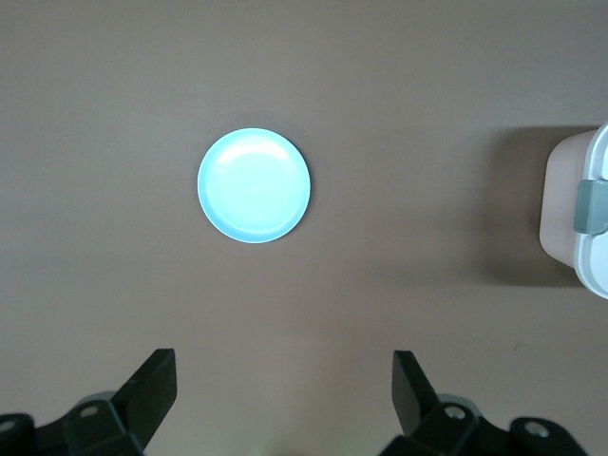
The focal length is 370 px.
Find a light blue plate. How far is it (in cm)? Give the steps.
Pixel: (255, 186)
Edges: (254, 128), (254, 242)
Size in pixels = 242 - 128 = 114 px
True size ~ 18.4 cm
Distance from the camera = focal length * true size / size in pixels = 370 * 18.4 / 114 = 59.7 cm
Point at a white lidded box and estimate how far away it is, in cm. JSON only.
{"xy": [581, 218], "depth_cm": 44.2}
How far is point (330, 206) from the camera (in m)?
0.612
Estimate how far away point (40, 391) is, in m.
0.705
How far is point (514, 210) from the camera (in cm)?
59.2
